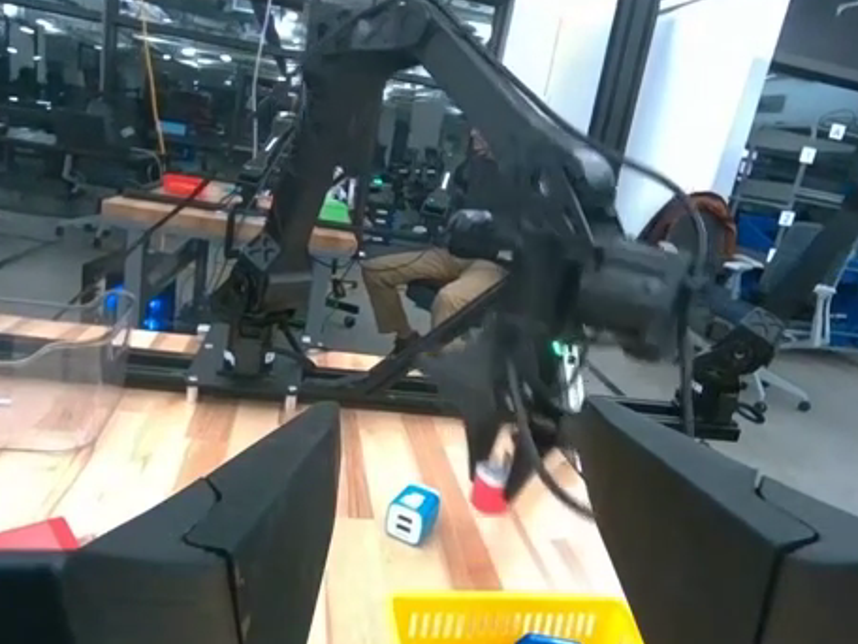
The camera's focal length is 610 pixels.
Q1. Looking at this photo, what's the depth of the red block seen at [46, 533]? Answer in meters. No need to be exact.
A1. 0.39 meters

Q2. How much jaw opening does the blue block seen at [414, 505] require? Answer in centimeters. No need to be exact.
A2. 4 centimeters

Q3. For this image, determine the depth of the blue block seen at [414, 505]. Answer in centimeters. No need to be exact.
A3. 49 centimeters

